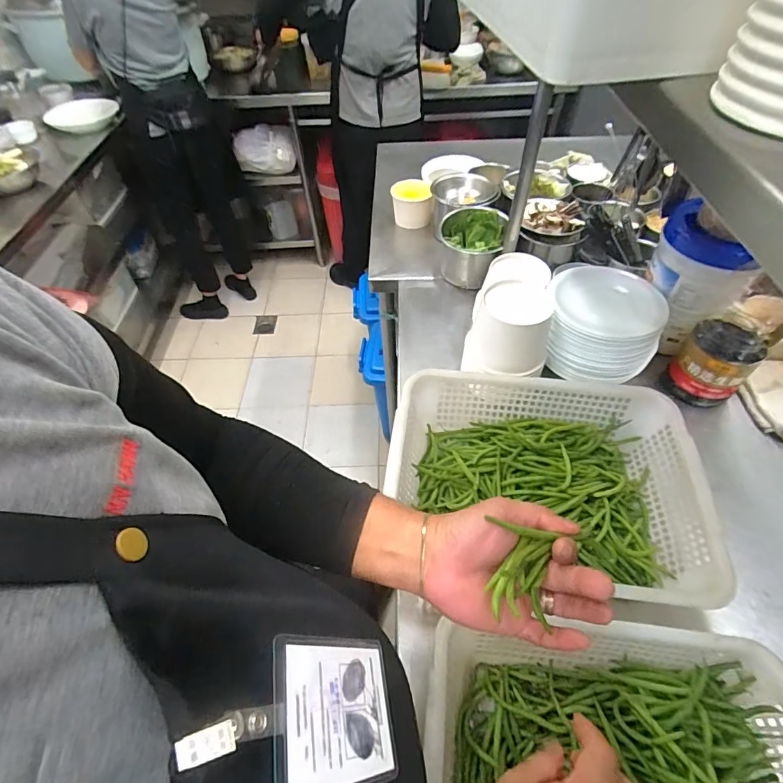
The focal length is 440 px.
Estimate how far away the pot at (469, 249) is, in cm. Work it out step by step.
Opposite edges: (473, 207), (473, 290)
Real size ≈ 18.3 cm
Size in the image = 290 − 207 = 83 px
Depth = focal length × real size ÷ size in the image = 440 × 18.3 ÷ 83 = 97.0 cm
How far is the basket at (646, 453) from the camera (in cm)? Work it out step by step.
Opposite edges: (382, 484), (722, 531)
Real size ≈ 46.7 cm
Size in the image = √((722 − 382)² + (531 − 484)²) = 343 px
Depth = focal length × real size ÷ size in the image = 440 × 46.7 ÷ 343 = 59.9 cm
